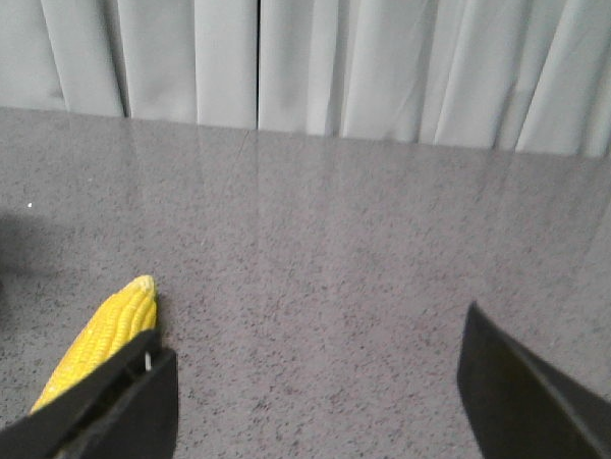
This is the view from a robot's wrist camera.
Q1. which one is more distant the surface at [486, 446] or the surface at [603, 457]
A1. surface at [486, 446]

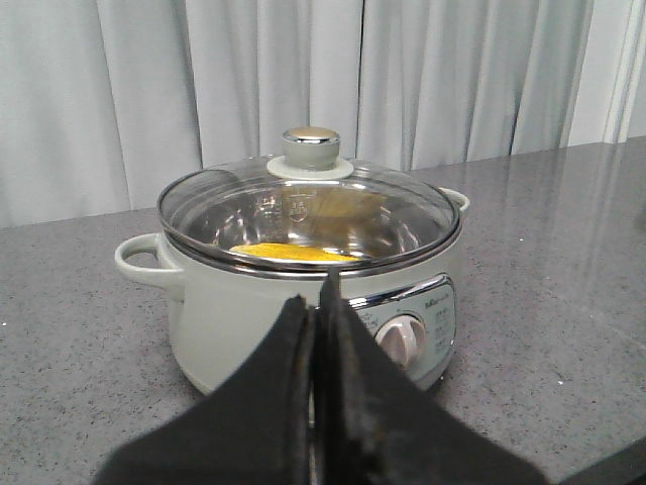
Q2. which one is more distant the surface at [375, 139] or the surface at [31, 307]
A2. surface at [375, 139]

